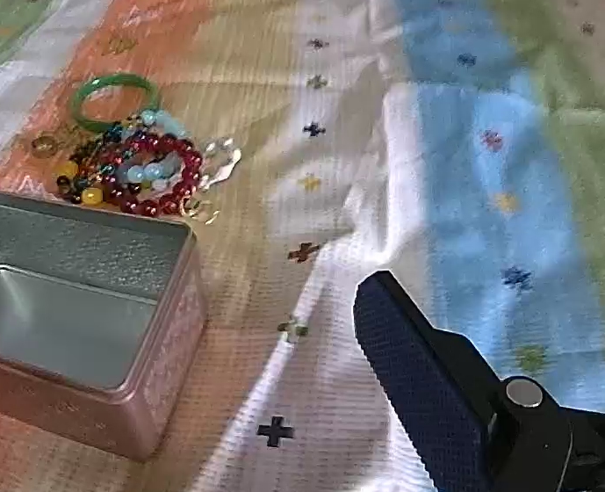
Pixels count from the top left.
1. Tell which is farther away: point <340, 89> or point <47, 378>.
point <340, 89>
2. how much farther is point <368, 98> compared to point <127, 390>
23.1 centimeters
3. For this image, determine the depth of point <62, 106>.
40.5 centimeters
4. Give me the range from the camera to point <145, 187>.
35.8 centimeters
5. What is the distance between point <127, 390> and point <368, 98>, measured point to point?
30.8 centimeters
